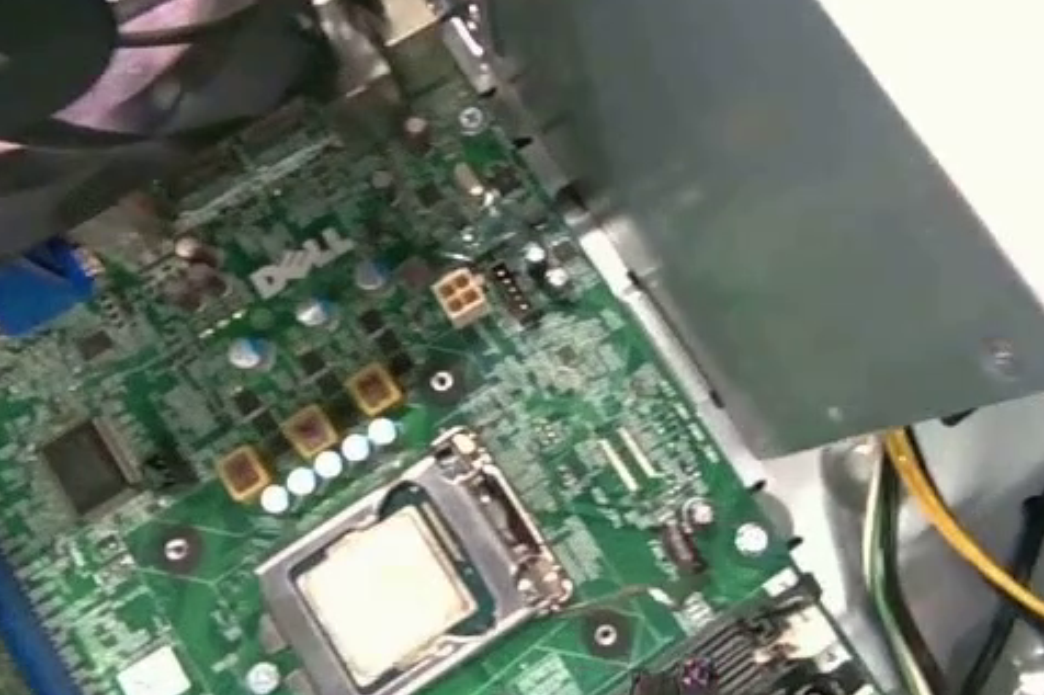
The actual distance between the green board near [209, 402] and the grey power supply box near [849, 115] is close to 180 millimeters.
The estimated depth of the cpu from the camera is 206 millimeters.
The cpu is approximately 33 millimeters in width.
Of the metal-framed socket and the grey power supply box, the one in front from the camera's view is the grey power supply box.
